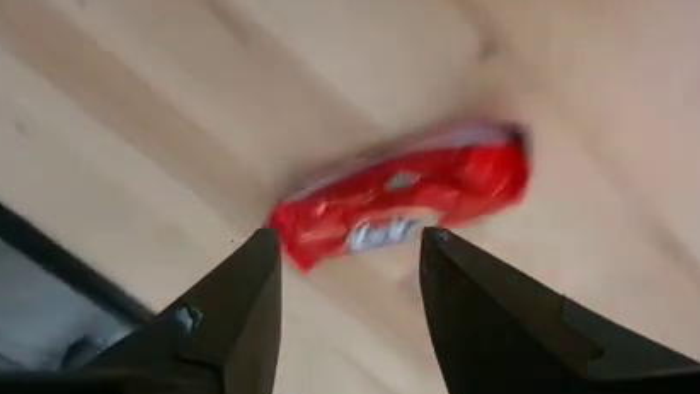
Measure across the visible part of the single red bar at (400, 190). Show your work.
Actual size ≈ 2.7 cm
Opposite edges: (387, 149), (413, 231)
Apparent size = √((413 − 387)² + (231 − 149)²) = 86 px
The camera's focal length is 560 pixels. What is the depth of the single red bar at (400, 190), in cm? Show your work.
Distance = focal length × actual size / apparent size = 560 × 2.7 / 86 = 17.6 cm
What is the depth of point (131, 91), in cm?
18.8
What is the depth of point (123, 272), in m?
0.238
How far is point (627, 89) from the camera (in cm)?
15.5
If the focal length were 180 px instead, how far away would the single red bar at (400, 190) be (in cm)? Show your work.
Distance = focal length × actual size / apparent size = 180 × 2.7 / 86 = 5.7 cm
